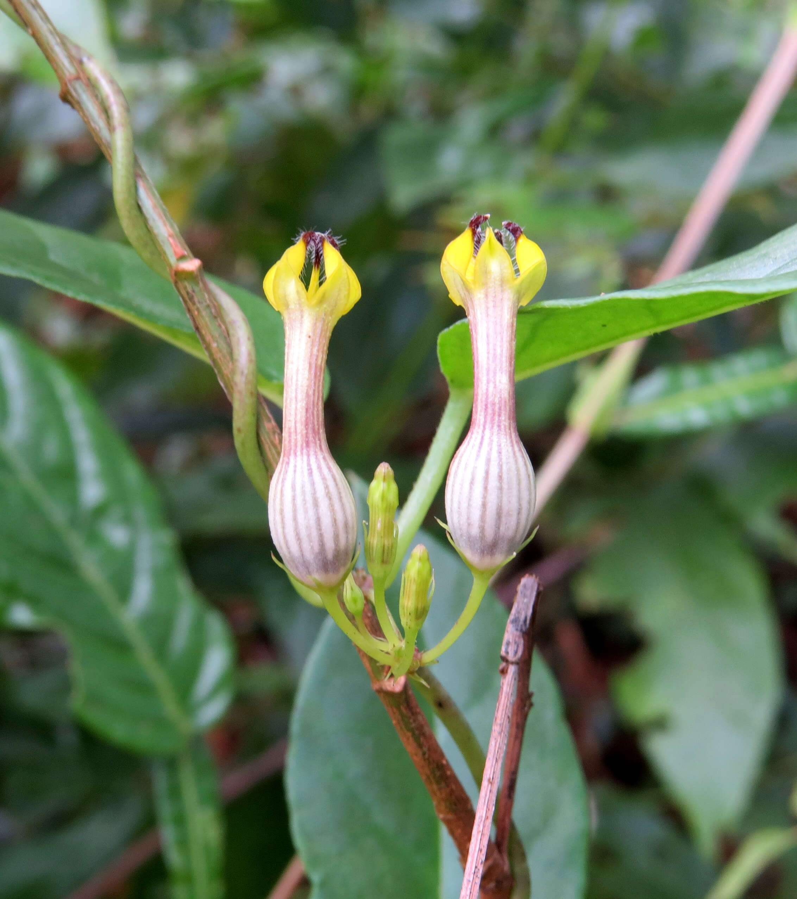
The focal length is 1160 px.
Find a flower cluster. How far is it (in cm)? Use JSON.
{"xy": [472, 466], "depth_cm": 9.7}
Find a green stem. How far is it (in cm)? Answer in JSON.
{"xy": [155, 260], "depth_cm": 11.0}
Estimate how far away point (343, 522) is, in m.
0.10
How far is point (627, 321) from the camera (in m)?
0.11
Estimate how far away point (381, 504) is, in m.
0.10
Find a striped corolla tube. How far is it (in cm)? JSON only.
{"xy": [306, 447], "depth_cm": 9.9}
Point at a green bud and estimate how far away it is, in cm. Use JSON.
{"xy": [381, 523], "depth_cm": 10.0}
